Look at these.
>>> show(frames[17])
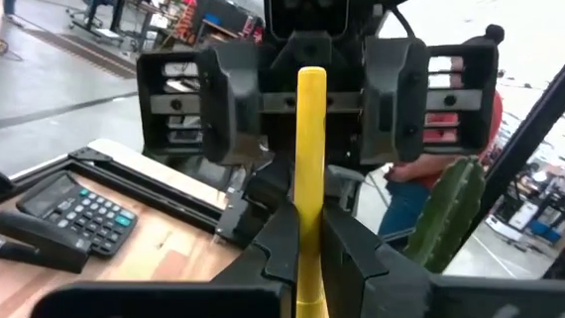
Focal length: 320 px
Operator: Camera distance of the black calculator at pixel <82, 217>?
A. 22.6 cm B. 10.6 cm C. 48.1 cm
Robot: C
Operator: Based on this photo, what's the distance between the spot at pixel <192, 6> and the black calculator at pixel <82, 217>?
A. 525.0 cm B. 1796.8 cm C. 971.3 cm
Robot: A
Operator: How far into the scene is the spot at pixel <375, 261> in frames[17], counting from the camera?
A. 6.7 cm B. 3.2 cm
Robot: A
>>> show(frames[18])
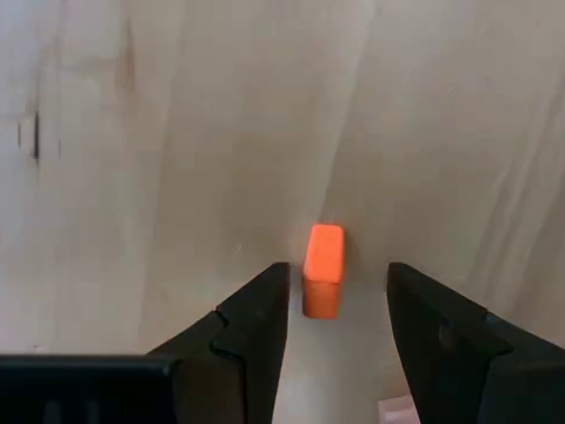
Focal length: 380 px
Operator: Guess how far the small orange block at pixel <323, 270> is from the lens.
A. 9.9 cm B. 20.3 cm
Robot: A
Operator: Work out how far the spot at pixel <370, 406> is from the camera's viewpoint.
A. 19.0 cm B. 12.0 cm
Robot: B
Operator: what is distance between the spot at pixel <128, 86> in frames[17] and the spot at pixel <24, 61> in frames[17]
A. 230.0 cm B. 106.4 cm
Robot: B
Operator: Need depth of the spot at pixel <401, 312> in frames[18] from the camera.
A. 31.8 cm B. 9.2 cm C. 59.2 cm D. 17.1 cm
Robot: B
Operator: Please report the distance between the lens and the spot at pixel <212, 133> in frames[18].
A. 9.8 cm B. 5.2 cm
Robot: A
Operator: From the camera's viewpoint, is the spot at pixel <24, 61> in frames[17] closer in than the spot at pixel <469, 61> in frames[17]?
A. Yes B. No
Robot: B
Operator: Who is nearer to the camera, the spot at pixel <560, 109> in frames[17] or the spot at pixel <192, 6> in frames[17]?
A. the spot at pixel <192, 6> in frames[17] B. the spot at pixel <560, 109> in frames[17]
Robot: B
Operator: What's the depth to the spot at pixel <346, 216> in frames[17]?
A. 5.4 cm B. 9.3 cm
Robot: B
